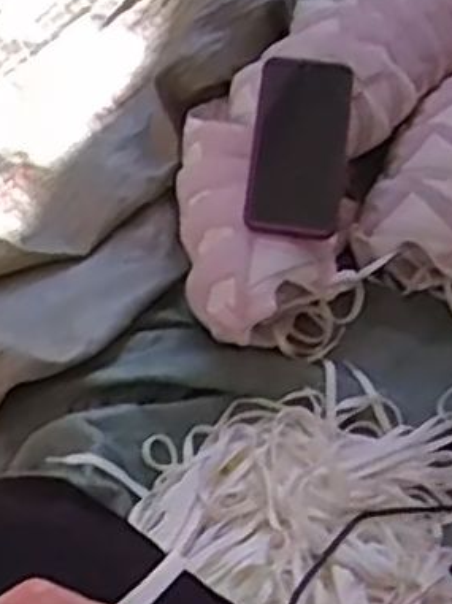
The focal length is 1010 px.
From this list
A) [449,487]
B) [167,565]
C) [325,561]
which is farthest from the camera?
[449,487]

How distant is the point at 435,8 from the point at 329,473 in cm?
50.5

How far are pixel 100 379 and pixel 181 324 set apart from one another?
0.102 meters

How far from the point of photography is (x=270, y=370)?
93.1 cm

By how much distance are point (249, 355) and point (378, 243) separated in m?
0.158

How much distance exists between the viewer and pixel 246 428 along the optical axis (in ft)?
2.895

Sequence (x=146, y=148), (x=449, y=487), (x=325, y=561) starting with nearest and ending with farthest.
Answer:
(x=325, y=561) → (x=449, y=487) → (x=146, y=148)

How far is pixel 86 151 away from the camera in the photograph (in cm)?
99.9

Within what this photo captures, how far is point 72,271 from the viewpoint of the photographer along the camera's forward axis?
952 millimetres

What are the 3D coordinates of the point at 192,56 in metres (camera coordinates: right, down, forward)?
(-0.035, -0.243, 1.029)

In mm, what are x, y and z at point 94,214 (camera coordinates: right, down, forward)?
(-127, -84, 974)

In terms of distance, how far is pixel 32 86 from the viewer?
103.6 centimetres

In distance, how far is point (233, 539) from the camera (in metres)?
0.808

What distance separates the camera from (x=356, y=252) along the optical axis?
0.994 m

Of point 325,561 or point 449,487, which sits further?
point 449,487

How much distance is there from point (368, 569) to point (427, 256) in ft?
1.023

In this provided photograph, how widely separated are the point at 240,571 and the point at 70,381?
22.2cm

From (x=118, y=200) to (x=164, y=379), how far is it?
0.191 m

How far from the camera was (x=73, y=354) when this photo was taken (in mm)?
846

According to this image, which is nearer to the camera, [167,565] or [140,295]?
[167,565]

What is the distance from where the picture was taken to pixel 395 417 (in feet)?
3.039

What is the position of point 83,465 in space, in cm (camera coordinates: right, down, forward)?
(-11.5, 13.2, 80.1)
